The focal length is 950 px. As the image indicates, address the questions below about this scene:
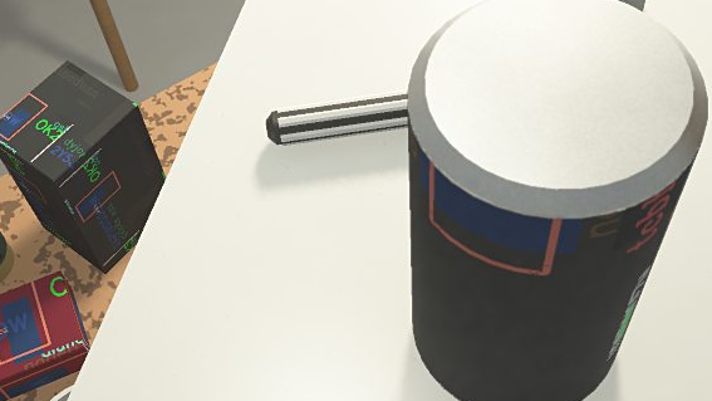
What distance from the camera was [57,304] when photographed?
2.082 ft

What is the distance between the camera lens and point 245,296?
32.8 centimetres

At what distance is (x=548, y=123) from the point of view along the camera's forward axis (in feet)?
0.683

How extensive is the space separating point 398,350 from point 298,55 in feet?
0.449

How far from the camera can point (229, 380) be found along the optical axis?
31.1 cm

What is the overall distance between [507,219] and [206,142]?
18.7 cm

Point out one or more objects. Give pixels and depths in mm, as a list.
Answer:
- box (82, 164): 597 mm

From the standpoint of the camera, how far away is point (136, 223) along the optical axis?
0.677 m

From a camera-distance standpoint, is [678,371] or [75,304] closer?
[678,371]

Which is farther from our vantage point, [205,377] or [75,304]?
[75,304]

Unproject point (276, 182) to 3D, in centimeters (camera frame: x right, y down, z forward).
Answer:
(-2.9, -0.7, 35.4)

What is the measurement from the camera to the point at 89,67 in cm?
187.8

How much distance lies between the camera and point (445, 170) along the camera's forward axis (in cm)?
20.8

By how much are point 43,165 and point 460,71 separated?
0.431 m

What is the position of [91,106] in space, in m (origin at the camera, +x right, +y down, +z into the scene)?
(-0.172, -0.061, 0.614)

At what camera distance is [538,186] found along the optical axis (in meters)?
0.199

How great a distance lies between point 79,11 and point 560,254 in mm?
1902
